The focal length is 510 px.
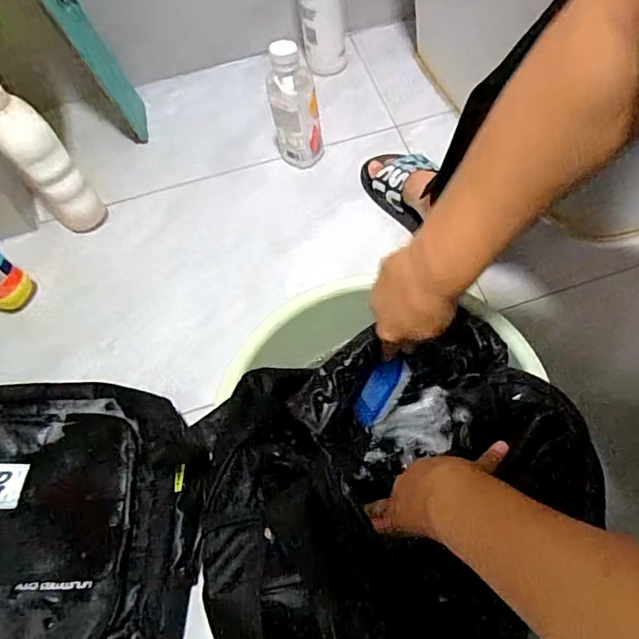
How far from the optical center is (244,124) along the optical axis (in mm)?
1008

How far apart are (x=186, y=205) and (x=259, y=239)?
0.481 ft

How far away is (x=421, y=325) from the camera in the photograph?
43.4 cm

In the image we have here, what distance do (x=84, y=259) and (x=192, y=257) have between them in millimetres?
173

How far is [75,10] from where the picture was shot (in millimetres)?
867

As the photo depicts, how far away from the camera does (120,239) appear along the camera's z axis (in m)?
0.900

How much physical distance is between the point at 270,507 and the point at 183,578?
19.5cm

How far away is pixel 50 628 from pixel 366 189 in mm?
734

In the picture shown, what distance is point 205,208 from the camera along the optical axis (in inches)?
36.21

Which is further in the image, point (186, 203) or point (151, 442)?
point (186, 203)

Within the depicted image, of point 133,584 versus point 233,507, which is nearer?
point 233,507

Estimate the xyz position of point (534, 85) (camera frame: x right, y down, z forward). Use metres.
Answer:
(0.127, -0.136, 0.301)

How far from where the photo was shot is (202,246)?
0.877 m

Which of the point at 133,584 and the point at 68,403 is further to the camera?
the point at 68,403

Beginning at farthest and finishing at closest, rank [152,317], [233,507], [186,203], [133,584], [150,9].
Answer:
[150,9] > [186,203] > [152,317] > [133,584] > [233,507]

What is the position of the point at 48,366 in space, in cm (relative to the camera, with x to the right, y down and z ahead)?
(-38.9, 7.3, 79.1)

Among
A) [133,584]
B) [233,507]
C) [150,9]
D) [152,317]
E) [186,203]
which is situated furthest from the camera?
[150,9]

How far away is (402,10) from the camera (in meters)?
1.079

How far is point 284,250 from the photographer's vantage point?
0.861 metres

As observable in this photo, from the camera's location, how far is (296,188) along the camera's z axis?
92.1cm

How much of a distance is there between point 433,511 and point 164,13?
1.062m

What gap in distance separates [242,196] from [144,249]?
0.186 m

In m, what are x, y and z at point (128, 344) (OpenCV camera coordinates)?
(-0.280, 0.042, 0.800)
